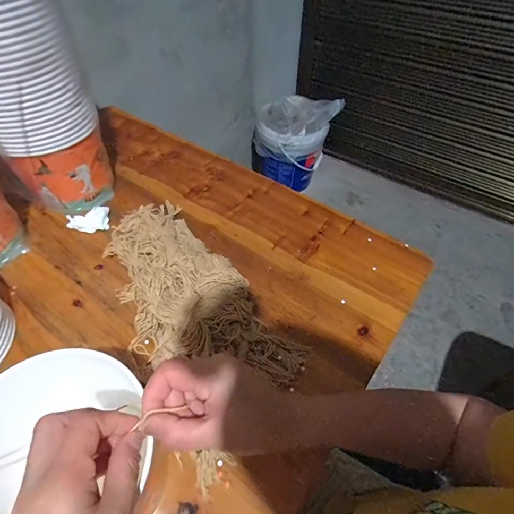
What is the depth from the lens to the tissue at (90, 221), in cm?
57.5
